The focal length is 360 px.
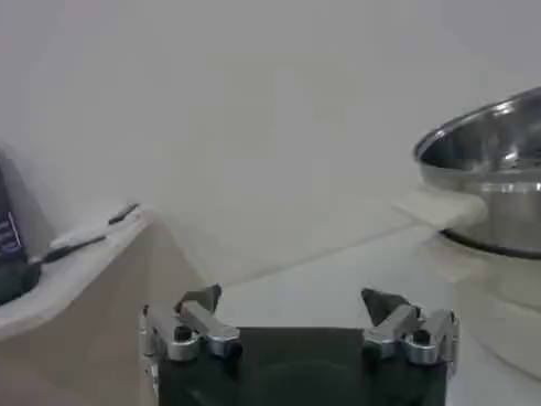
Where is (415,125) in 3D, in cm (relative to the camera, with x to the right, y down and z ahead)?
(26.9, -14.3, 66.7)

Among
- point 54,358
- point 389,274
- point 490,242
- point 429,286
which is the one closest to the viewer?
point 490,242

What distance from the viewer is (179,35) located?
667 millimetres

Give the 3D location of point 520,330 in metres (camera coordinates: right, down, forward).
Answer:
(0.225, 0.115, 0.322)

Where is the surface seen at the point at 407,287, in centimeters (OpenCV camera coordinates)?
(20.9, 12.9, 55.1)

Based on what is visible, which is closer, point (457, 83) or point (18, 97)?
point (457, 83)

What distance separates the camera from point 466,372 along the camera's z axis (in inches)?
15.09

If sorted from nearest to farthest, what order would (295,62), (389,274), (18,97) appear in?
1. (389,274)
2. (295,62)
3. (18,97)

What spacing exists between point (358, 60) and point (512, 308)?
1.575ft

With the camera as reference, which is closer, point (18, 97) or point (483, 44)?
point (483, 44)

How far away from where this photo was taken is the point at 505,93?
627mm

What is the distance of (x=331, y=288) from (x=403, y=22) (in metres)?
0.474

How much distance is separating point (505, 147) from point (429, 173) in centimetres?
19.8

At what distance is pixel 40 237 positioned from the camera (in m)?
0.804

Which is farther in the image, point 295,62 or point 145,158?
point 145,158

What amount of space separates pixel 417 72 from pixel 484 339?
1.499 ft

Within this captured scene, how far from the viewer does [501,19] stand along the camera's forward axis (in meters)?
0.595

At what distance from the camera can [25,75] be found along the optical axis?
71.5cm

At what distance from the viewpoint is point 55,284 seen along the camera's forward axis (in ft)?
1.716

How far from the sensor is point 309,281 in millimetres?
677

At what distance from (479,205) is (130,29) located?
66.0 cm

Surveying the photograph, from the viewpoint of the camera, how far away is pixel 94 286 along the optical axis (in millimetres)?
823

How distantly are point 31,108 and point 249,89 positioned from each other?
447 mm
